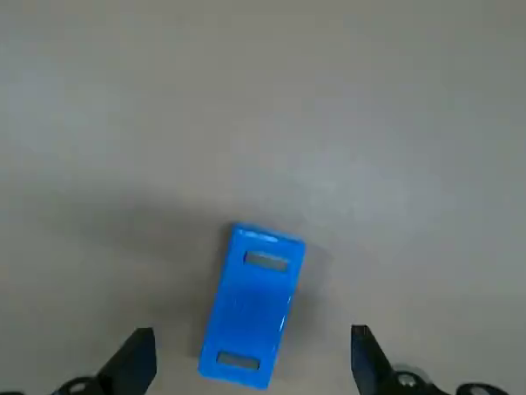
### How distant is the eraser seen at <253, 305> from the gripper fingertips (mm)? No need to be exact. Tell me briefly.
Right now, the eraser seen at <253, 305> is 74 millimeters from the gripper tips.

